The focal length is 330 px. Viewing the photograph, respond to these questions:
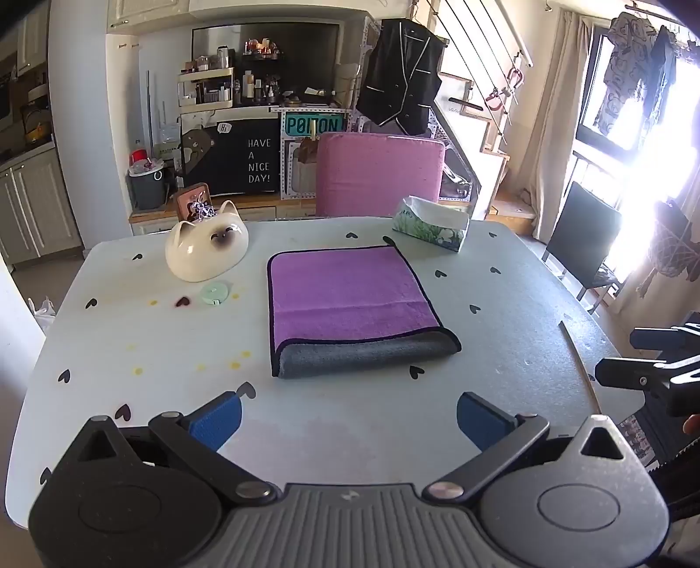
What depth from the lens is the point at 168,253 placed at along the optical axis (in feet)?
1.785

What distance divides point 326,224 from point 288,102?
1.413 m

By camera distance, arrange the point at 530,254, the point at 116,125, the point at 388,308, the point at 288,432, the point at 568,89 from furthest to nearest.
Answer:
1. the point at 568,89
2. the point at 116,125
3. the point at 530,254
4. the point at 388,308
5. the point at 288,432

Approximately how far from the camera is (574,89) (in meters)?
1.682

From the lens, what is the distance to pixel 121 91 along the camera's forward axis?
123.2 cm

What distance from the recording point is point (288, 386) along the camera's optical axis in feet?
1.460

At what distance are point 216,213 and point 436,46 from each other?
1.690 metres

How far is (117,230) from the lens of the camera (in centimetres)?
169.6

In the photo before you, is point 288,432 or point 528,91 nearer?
point 288,432

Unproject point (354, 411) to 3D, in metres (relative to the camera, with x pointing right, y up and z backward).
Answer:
(0.008, -0.126, -0.428)

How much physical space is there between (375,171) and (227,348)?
1.500 metres

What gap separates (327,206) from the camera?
67.82 inches

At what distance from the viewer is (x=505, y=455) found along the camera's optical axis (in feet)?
0.234

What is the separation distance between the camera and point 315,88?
1.741m

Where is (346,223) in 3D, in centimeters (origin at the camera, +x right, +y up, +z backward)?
(-0.6, 23.4, -78.6)

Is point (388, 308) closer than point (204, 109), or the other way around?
point (388, 308)

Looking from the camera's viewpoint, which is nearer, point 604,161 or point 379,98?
point 379,98

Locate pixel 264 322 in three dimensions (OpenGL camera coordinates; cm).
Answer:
(-13.9, -0.8, -52.6)

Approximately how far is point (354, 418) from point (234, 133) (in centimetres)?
181.0

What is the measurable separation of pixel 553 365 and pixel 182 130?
204.6 centimetres

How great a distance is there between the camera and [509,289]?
0.671 m

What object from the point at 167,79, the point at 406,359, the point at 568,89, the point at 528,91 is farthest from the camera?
the point at 528,91

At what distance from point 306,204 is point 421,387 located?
173.2 centimetres
